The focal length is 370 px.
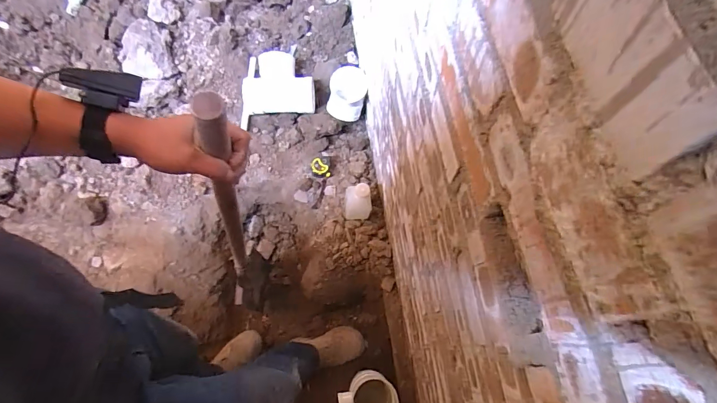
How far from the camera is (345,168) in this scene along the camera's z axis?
4.250ft

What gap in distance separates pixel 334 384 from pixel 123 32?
4.413ft

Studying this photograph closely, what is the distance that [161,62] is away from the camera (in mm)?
1207

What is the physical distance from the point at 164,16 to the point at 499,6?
1.325m

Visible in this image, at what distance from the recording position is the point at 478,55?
0.310m

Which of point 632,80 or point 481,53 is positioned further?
point 481,53

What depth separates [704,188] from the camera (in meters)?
0.131

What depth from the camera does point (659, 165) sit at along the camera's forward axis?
0.147m

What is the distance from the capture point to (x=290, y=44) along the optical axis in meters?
1.344

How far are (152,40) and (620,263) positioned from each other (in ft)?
4.633

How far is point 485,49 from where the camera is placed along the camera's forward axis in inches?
11.70

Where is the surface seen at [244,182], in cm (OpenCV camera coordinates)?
(-39.8, -6.6, 127.6)

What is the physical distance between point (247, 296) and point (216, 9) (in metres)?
1.036

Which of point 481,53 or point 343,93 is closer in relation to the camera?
point 481,53

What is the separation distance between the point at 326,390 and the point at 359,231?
510 millimetres

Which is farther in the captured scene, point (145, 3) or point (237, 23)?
point (237, 23)

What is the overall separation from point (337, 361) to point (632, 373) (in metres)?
1.091

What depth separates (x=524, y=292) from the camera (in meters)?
0.337

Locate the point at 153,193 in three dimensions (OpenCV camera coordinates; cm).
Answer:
(-66.4, -2.6, 118.4)

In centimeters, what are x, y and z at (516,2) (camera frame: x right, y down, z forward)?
(10.4, -13.1, 24.0)

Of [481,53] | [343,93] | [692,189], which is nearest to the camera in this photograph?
[692,189]

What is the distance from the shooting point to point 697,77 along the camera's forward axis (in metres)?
0.126

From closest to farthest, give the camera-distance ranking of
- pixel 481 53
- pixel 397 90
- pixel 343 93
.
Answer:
pixel 481 53, pixel 397 90, pixel 343 93
